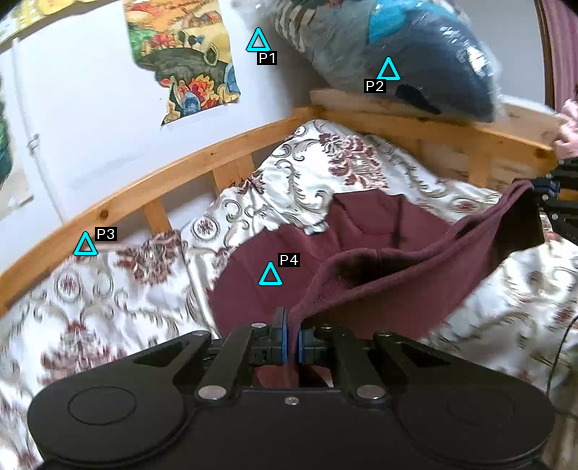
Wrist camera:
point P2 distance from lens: 0.450 metres
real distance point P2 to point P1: 0.404 metres
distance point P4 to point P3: 0.405 metres
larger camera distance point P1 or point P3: point P1
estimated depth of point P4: 0.454 metres
